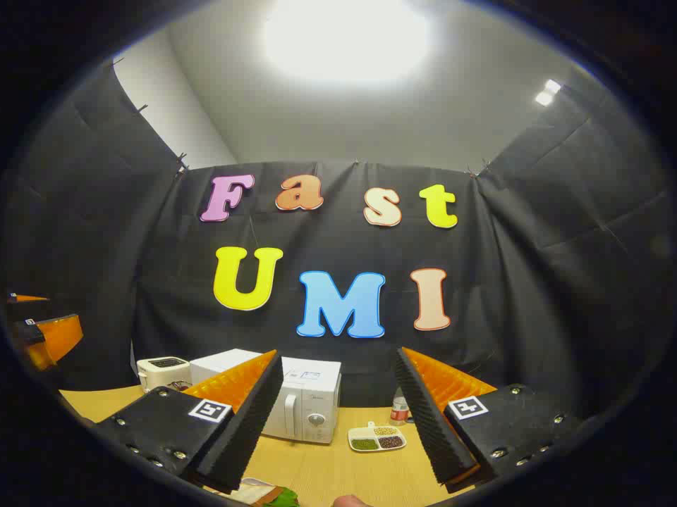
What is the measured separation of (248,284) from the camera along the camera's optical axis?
0.902 meters

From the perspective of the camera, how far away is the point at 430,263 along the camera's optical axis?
3.036ft

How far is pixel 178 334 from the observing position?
0.820m

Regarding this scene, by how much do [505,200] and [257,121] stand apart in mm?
2543

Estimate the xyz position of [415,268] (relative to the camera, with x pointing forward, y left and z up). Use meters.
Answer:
(0.920, -0.325, -0.072)

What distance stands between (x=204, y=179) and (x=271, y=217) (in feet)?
1.950

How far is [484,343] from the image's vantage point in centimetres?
73.6

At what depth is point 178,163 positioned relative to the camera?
1.202m

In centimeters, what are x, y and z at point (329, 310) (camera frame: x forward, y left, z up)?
(86.5, 3.5, -25.4)

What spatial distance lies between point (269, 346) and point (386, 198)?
3.041 feet

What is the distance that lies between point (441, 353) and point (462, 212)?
771 mm

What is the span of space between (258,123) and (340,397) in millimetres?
2873

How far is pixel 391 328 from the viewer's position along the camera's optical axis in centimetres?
83.0

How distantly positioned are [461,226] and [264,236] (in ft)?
3.075

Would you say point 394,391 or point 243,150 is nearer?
point 394,391

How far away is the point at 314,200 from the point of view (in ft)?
3.471

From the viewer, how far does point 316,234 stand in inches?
38.88

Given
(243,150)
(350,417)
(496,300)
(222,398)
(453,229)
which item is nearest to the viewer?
(222,398)

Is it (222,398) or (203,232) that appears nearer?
(222,398)

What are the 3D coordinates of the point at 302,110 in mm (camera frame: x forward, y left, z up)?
(1915, 370, 1718)

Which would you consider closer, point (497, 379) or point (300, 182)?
point (497, 379)

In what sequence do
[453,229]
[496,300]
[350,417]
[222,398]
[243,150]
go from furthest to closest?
[243,150]
[453,229]
[496,300]
[350,417]
[222,398]

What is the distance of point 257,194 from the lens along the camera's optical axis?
3.568 feet
